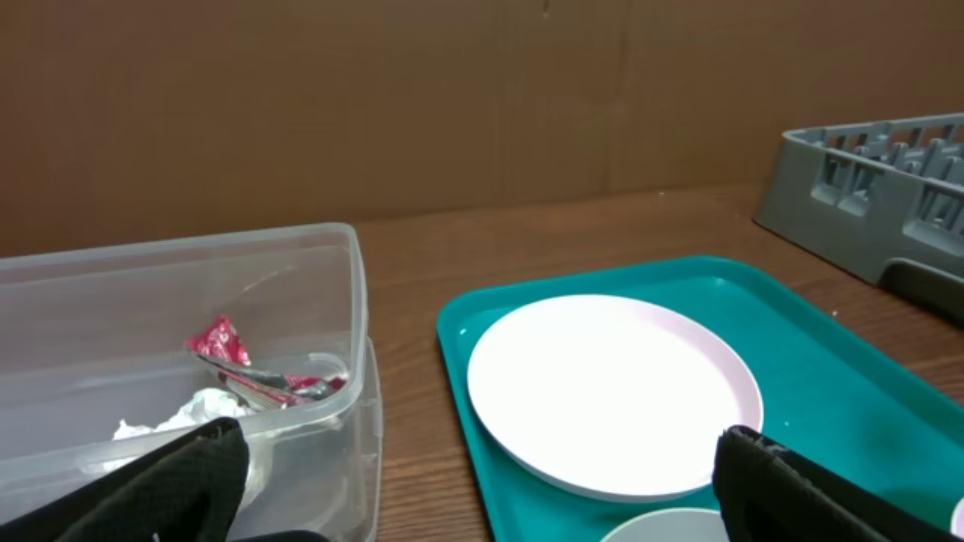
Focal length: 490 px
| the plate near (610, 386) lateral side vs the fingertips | Right |
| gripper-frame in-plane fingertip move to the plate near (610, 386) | 8.9 centimeters to the right; 14.7 centimeters down |
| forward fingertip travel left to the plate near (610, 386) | 19.9 centimeters |
